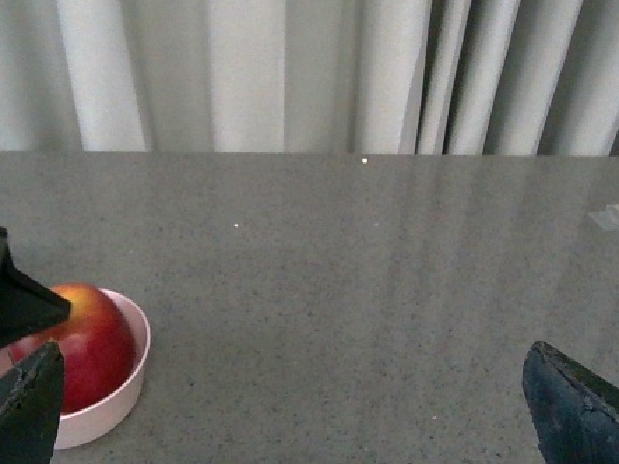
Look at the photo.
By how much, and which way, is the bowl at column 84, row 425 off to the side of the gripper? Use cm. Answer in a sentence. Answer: To be in line with the bowl at column 84, row 425, the fingertips should slide 10.9 centimetres to the left.
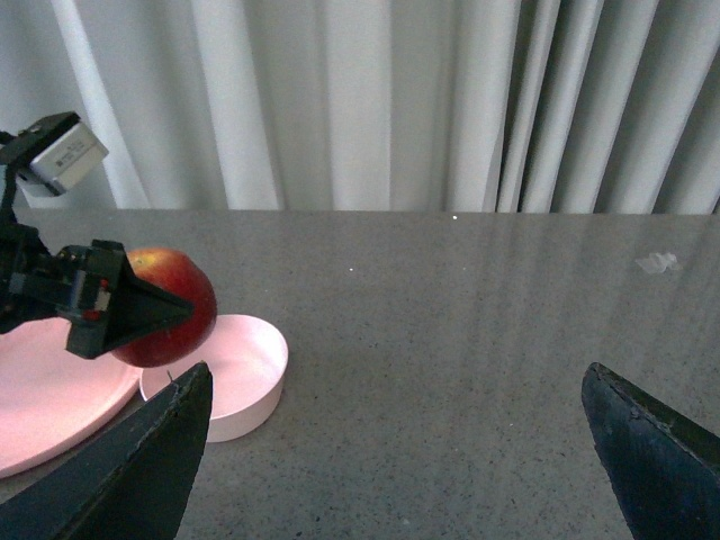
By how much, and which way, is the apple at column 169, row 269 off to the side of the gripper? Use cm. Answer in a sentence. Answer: To be in line with the apple at column 169, row 269, the fingertips should slide 13.7 centimetres to the left.
